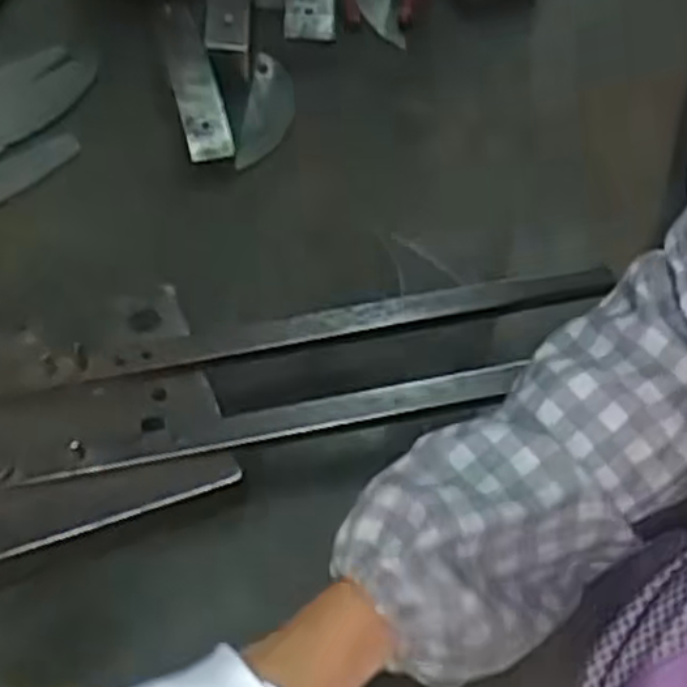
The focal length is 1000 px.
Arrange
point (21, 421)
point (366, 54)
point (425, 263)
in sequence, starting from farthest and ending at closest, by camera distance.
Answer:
point (366, 54) → point (425, 263) → point (21, 421)

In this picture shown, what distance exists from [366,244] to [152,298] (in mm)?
130

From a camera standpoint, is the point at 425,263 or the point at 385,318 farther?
the point at 425,263

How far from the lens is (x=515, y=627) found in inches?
15.68

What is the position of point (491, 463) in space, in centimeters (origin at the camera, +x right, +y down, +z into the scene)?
(6.1, 4.9, 40.6)

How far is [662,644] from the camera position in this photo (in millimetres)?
445

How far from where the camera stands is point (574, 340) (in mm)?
439

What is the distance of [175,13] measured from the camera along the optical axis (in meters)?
0.65

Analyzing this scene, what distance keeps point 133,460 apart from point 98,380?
5.0cm

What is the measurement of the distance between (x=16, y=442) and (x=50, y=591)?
71mm

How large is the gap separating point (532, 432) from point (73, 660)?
227 mm

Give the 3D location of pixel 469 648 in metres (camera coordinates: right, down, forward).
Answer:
(0.051, 0.124, 0.394)

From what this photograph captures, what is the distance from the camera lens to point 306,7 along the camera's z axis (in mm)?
669

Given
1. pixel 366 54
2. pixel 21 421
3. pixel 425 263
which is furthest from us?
pixel 366 54

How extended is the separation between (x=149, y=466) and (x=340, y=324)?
125 millimetres

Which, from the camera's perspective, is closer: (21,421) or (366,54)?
(21,421)

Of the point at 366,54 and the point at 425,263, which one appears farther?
the point at 366,54

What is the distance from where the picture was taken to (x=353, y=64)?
0.68 m

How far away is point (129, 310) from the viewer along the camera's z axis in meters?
0.53

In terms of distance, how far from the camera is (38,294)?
544 mm

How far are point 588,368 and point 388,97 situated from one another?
0.33m

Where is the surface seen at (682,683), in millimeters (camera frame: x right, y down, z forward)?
(150, 150, 426)

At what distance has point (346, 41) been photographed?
67.6 centimetres
